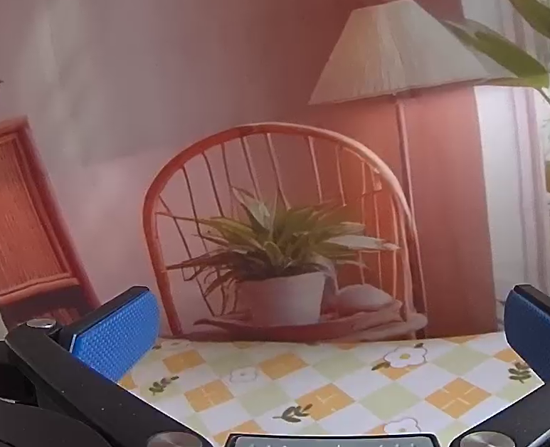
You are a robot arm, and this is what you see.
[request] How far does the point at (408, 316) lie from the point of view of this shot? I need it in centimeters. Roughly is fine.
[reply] 84 centimeters
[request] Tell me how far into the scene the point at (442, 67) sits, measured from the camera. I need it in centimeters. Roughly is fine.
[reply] 68 centimeters
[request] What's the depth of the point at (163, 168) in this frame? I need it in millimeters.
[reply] 786 millimeters
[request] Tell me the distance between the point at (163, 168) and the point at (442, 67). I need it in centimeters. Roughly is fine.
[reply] 43 centimeters
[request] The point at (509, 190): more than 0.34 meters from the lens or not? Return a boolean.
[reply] true
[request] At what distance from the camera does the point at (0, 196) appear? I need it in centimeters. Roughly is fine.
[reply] 84 centimeters
